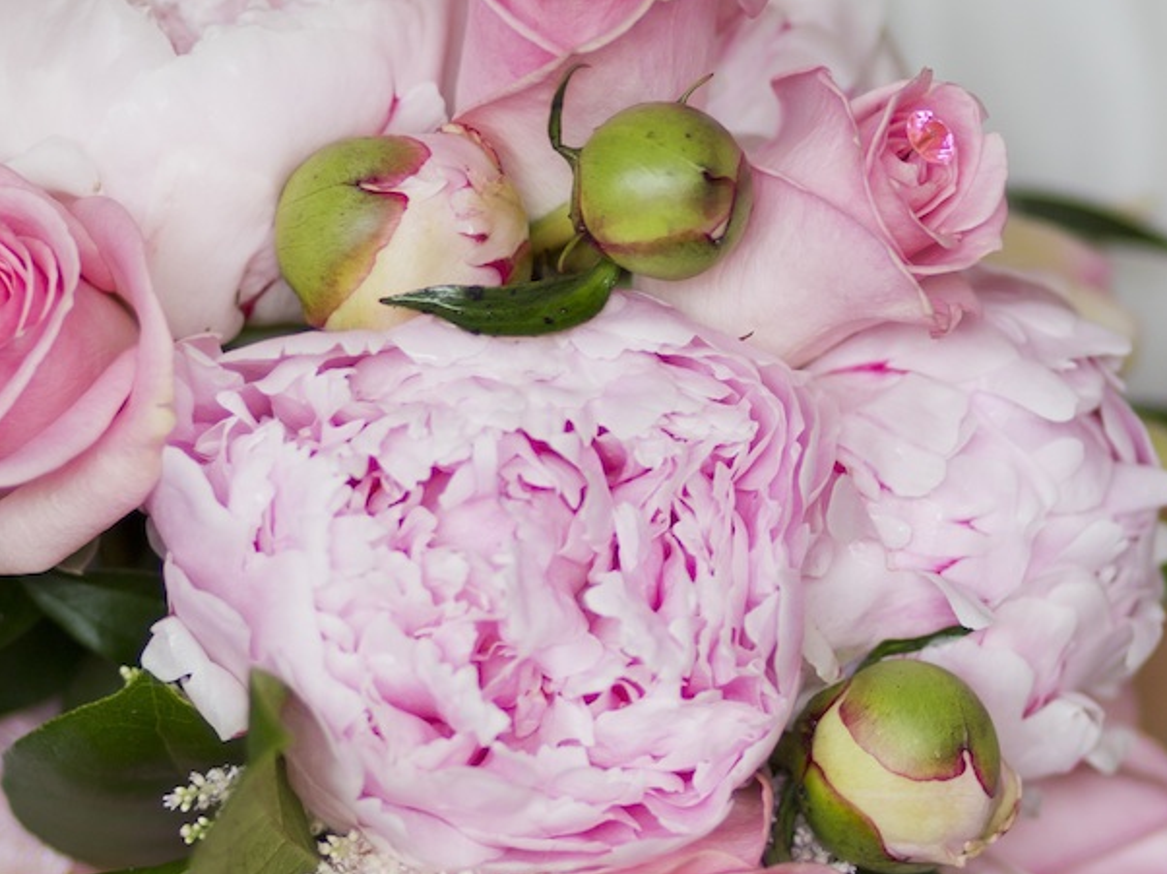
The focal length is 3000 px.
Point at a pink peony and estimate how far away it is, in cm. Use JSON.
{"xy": [501, 572], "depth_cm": 42.7}
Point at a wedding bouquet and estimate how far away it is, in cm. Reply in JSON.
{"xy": [421, 471], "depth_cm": 43.0}
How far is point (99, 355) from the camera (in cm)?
45.6
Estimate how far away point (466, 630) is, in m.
0.43
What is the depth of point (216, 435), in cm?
44.9
